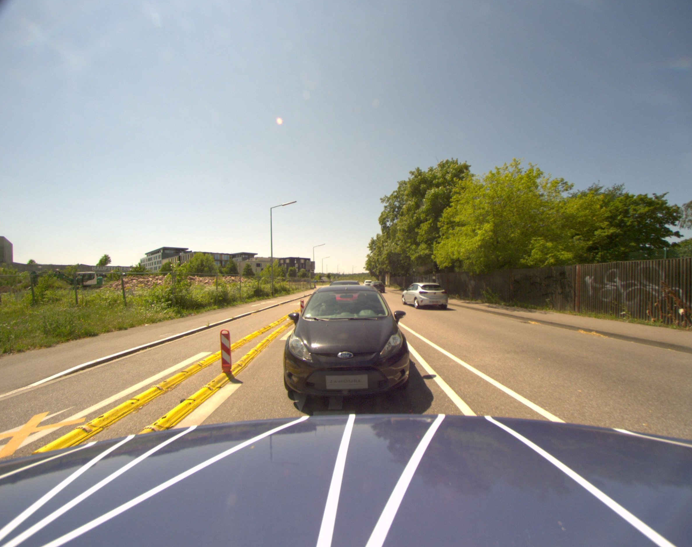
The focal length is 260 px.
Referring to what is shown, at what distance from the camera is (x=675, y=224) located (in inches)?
1670

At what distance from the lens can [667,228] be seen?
1740 inches

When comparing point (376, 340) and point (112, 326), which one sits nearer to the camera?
point (376, 340)

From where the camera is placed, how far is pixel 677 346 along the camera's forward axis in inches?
236

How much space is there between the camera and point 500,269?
51.0 feet

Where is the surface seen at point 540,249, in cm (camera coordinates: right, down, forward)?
(947, -117, 1261)

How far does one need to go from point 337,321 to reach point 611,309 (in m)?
10.4

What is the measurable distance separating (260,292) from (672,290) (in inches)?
887

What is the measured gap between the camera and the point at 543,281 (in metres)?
12.4

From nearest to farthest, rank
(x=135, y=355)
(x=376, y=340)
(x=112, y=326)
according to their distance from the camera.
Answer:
(x=376, y=340)
(x=135, y=355)
(x=112, y=326)

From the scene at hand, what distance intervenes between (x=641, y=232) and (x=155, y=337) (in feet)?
212

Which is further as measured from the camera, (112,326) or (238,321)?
(238,321)

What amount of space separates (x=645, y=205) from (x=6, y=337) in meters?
70.9

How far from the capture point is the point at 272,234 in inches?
973

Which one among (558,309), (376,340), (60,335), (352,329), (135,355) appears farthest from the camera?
(558,309)

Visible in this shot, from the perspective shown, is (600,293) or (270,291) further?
(270,291)

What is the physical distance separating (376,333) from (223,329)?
25.5 feet

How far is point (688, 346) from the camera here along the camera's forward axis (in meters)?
6.02

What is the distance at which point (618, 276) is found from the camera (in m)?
9.11

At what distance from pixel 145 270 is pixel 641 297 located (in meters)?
79.7

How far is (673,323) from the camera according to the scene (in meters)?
7.52

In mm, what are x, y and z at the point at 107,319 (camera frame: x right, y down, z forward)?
(-9509, 1859, 10760)

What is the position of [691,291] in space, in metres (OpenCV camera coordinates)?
(9.76, 0.52, 7.18)
